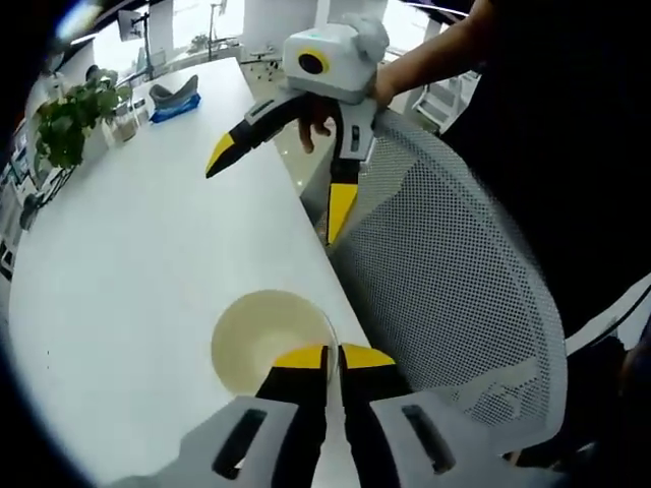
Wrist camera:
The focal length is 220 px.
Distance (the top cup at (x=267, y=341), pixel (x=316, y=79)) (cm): 20.4
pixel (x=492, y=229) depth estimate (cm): 16.1
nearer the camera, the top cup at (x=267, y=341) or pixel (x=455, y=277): top cup at (x=267, y=341)
